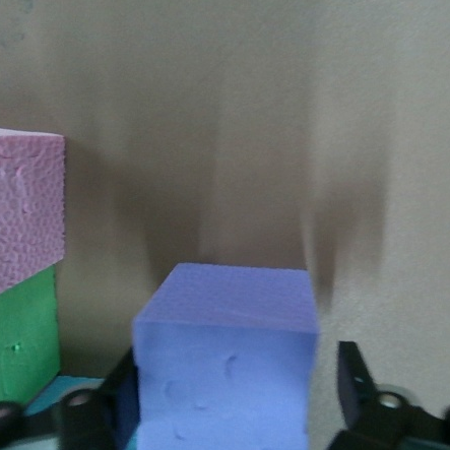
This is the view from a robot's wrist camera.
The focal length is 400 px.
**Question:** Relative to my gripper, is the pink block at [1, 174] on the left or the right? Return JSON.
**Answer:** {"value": "left"}

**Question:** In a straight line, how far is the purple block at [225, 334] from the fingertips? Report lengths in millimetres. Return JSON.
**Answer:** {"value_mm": 47}

